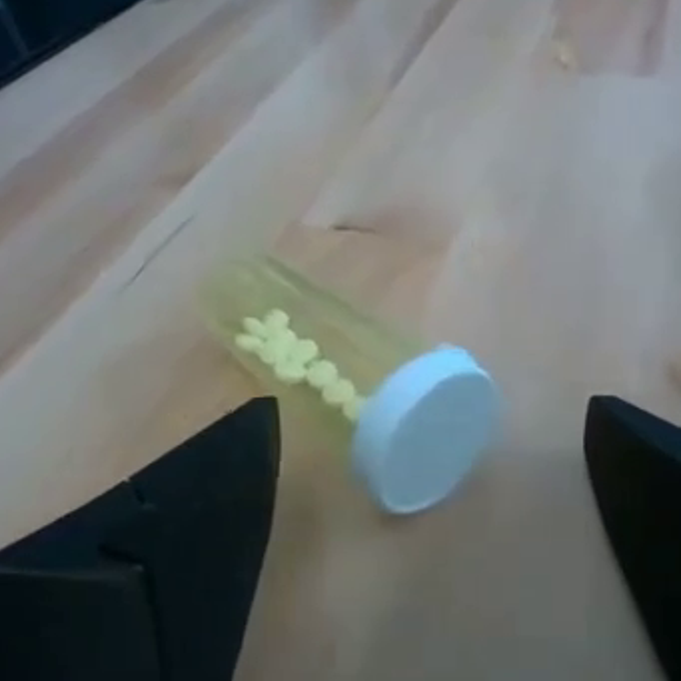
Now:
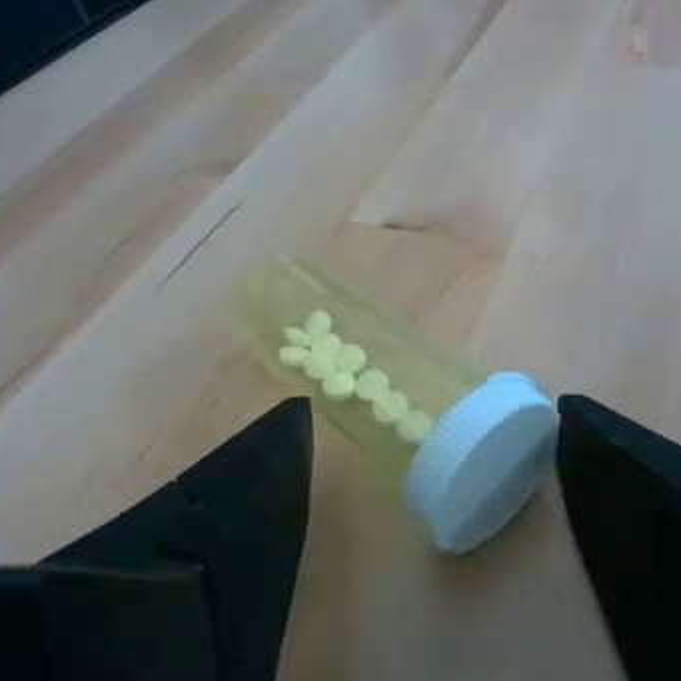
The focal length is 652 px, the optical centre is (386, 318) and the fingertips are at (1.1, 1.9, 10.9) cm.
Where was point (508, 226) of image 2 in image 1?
[450, 222]
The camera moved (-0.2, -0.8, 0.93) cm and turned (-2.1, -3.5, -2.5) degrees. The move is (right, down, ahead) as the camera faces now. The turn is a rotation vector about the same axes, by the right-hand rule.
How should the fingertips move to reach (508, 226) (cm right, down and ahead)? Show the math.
Match in image 1: (450, 222)
Lens distortion: small
Corrected for the turn = (450, 222) rotated by (2.1, 3.5, 2.5) degrees = (496, 200)
Parallax in y = 200 - 226 = -26 px
Pixels from centre = 200 - 318 = -118 px
Depth = (focal length * move down - pixels from centre * move ahead) / parallax = (652 * (-0.8) - (-118) * 0.93) / (-26) = (-521.6 - (-109.74)) / (-26) = -411.86 / (-26) = 15.8 cm
Right of the camera = (x - centre x) * depth / focal length = (508 - 386) * 15.8 / 652 = 3.0 cm
Down from the camera = (y - centre y) * depth / focal length = (226 - 318) * 15.8 / 652 = -2.2 cm
From the fingertips = (right, down, depth) - fingertips = (3.0, -2.2, 15.8) - (1.1, 1.9, 10.9) = (1.9, -4.1, 4.9) cm
Between the fingers? no
